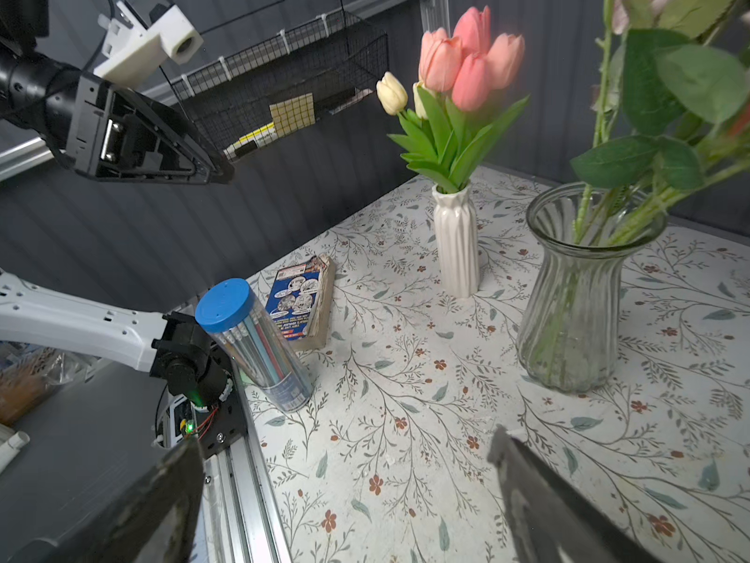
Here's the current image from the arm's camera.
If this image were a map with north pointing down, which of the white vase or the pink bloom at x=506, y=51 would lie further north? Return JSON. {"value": "the white vase"}
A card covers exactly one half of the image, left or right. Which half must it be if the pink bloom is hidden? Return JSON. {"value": "right"}
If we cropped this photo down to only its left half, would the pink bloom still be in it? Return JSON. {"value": "no"}
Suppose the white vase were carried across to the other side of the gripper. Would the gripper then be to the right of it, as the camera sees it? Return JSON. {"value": "yes"}
